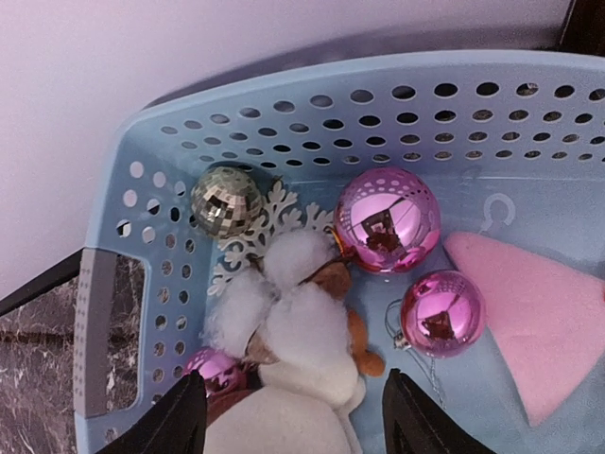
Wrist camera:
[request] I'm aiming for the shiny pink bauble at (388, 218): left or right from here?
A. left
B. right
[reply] B
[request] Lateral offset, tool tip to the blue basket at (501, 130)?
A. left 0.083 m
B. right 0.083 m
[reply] B
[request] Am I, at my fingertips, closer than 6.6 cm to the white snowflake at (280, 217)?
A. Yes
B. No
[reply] B
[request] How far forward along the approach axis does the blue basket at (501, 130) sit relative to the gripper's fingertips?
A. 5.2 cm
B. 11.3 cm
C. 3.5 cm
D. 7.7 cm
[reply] A
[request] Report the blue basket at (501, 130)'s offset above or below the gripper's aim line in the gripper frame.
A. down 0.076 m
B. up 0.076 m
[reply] B
